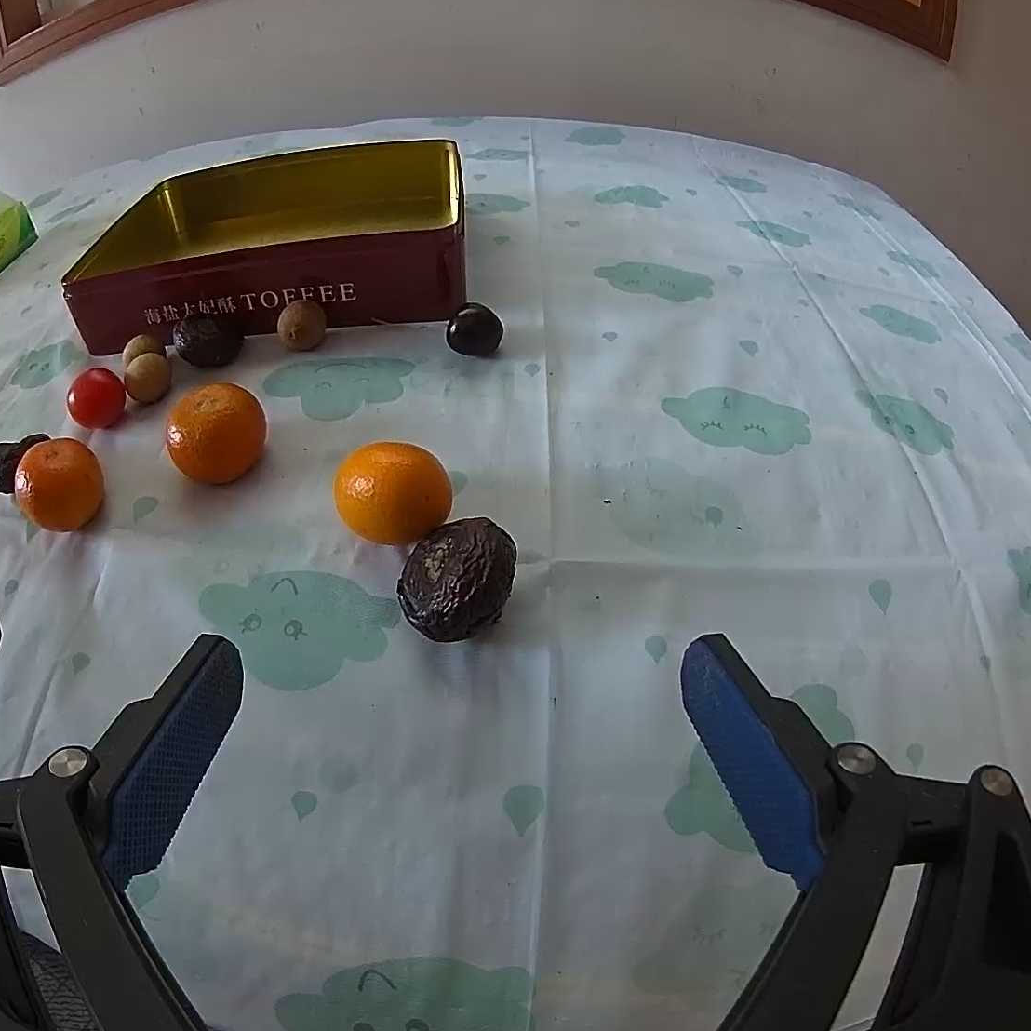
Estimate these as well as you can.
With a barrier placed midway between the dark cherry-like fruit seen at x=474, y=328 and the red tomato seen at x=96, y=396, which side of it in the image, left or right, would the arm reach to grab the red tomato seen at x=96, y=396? left
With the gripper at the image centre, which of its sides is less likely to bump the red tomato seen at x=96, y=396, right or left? right
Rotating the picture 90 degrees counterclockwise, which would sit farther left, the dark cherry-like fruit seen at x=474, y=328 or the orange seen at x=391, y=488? the dark cherry-like fruit
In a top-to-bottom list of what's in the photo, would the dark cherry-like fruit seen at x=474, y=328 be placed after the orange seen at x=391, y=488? no
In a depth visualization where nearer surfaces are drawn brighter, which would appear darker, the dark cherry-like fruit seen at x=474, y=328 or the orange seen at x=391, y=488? the dark cherry-like fruit
